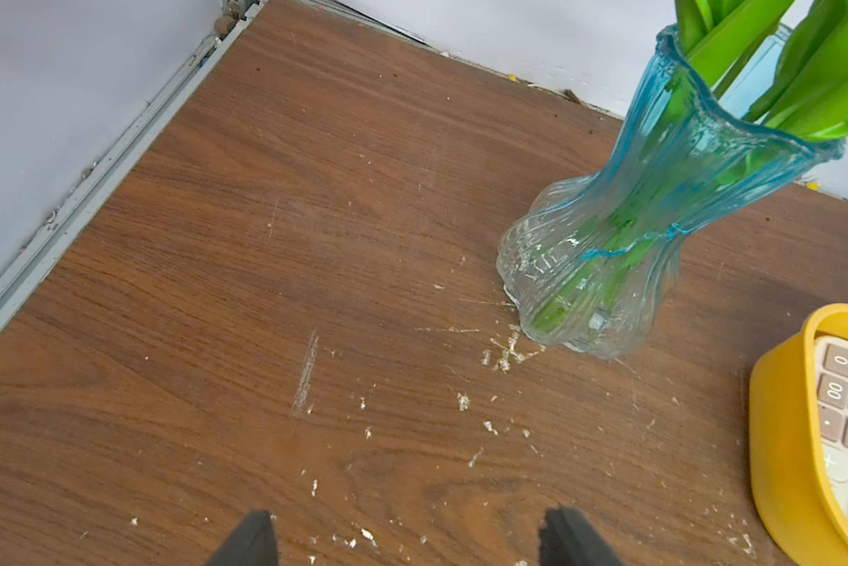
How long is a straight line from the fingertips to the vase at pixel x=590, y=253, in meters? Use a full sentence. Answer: The straight-line distance between the gripper tips and the vase is 0.216 m.
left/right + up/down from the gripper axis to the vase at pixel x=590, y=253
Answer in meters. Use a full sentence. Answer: The sideways and vertical offset from the gripper's axis to the vase at pixel x=590, y=253 is 0.110 m right and 0.027 m down.
